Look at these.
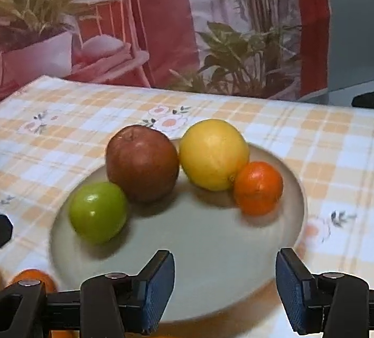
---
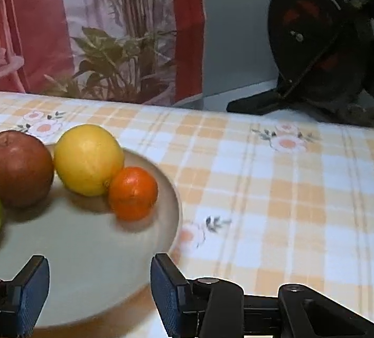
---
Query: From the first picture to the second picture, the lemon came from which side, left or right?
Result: right
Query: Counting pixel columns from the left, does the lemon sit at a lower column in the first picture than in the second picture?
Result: no
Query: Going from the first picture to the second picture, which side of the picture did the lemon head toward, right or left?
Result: left
